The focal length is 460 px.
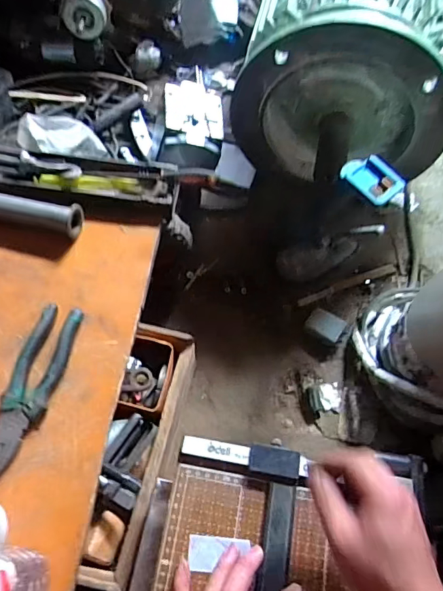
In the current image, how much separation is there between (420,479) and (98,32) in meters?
0.831

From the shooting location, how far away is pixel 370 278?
2.397 feet

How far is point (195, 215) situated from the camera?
773 millimetres

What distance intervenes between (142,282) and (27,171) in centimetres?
20.5

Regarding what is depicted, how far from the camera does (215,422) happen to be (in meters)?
0.667

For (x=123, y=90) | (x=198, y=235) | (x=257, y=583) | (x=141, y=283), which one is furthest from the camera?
(x=123, y=90)

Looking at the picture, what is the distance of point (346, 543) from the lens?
34.2 centimetres

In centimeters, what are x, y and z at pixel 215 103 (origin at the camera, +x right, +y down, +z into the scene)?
(-0.9, -30.3, 72.2)

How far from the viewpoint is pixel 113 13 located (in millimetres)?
819

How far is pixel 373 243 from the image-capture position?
2.405 feet

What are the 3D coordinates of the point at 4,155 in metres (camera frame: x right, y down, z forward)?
(-0.270, -0.174, 0.570)

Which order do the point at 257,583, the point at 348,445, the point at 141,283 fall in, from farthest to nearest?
the point at 348,445
the point at 141,283
the point at 257,583

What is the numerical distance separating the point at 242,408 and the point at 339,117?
17.26 inches

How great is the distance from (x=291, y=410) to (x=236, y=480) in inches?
8.97

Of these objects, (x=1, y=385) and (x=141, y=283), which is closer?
(x=1, y=385)

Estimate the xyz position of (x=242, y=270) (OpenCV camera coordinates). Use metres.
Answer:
(0.034, -0.041, 0.757)

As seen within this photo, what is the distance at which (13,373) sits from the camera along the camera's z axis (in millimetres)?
493

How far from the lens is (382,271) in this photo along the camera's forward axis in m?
0.727

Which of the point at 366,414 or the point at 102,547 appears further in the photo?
the point at 366,414

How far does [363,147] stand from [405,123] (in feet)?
0.234

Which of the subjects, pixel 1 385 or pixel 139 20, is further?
pixel 139 20

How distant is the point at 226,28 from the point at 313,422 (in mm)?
709

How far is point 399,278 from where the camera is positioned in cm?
71.6
